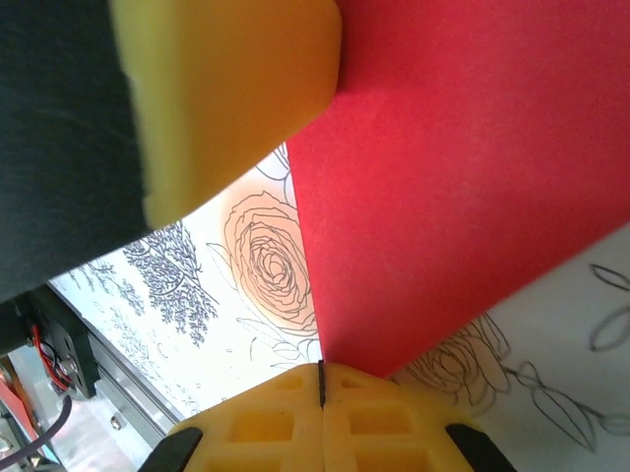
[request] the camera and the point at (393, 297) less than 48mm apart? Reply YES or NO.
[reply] NO
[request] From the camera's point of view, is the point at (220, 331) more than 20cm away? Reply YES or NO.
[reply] NO
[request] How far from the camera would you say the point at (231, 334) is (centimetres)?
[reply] That's 12.3cm.
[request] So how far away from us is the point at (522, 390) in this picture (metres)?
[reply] That's 0.065m.
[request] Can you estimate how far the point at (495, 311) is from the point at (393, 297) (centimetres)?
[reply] Roughly 1.8cm.
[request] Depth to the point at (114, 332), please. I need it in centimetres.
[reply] About 20.5cm from the camera.
